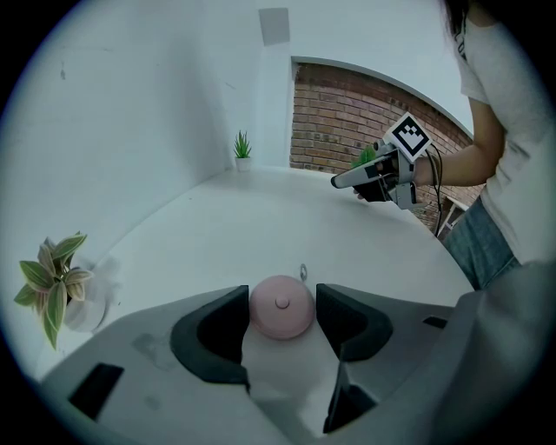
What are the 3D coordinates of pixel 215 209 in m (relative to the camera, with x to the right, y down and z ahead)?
(-0.115, -0.022, 0.217)

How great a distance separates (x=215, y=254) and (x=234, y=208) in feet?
0.349

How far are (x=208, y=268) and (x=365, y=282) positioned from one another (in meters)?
0.169

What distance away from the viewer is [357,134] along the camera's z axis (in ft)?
2.507

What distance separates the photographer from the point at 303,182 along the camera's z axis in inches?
14.50

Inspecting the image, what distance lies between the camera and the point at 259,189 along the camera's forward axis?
0.990 feet

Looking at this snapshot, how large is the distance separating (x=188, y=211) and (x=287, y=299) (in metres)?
0.220

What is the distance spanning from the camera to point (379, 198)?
9.30 inches

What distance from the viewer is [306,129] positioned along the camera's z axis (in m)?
0.815

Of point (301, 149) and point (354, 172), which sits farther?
point (301, 149)

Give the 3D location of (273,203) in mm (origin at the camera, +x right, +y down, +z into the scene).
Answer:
(-14, -36, 251)

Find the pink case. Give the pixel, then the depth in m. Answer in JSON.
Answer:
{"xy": [283, 306], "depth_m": 0.080}

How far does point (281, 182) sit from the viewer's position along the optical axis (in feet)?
1.163

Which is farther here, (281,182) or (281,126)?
(281,126)

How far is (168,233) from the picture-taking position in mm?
157

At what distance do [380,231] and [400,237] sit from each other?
0.043 meters

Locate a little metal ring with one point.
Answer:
[303,272]

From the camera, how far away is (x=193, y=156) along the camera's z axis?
27.0 centimetres

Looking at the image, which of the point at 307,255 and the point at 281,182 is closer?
the point at 307,255
